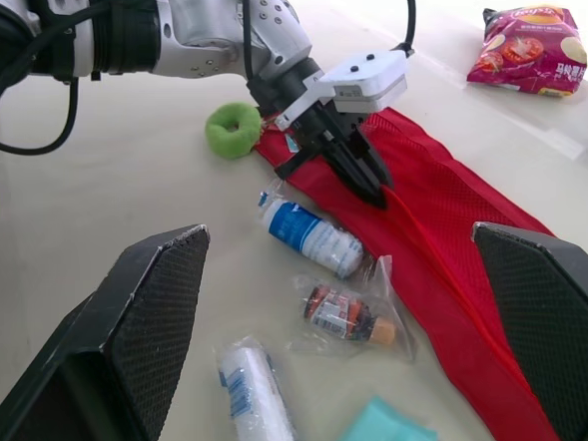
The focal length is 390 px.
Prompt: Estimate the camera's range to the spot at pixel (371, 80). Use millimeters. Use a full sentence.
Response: The camera is separated from the spot at pixel (371, 80) by 259mm.

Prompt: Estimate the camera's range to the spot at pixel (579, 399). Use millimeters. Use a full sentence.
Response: The camera is separated from the spot at pixel (579, 399) by 64mm.

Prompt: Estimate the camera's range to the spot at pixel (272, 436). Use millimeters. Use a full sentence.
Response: The camera is separated from the spot at pixel (272, 436) by 212mm.

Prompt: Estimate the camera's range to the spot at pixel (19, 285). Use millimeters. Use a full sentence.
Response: The camera is separated from the spot at pixel (19, 285) by 290mm.

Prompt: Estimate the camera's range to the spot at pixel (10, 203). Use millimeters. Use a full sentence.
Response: The camera is separated from the spot at pixel (10, 203) by 343mm.

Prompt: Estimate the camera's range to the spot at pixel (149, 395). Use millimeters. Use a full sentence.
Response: The camera is separated from the spot at pixel (149, 395) by 67mm.

